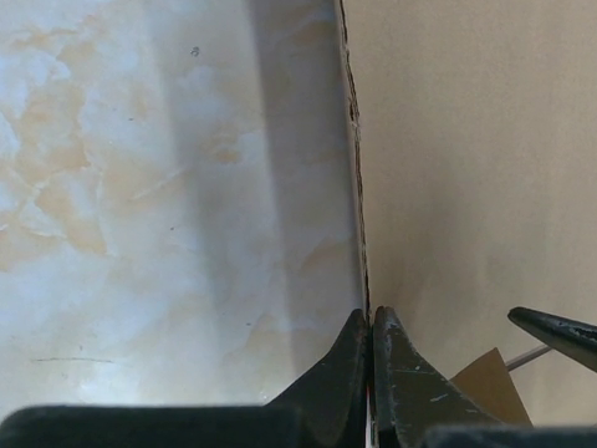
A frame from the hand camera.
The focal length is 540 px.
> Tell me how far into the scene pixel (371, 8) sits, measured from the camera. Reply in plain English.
The range from the camera to pixel (371, 8) is 167 millimeters.
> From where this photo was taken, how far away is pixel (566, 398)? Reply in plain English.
Relative to the camera, pixel (566, 398) sits at a depth of 248 millimeters.
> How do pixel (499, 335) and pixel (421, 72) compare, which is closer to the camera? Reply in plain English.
Of pixel (499, 335) and pixel (421, 72), the shallower in depth is pixel (421, 72).
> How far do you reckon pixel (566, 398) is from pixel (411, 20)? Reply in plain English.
Straight-line distance, pixel (566, 398) to pixel (411, 20): 196 millimeters.
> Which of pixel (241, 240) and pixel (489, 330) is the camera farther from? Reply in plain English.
Measured from the camera, the farther of pixel (241, 240) and pixel (489, 330) is pixel (489, 330).
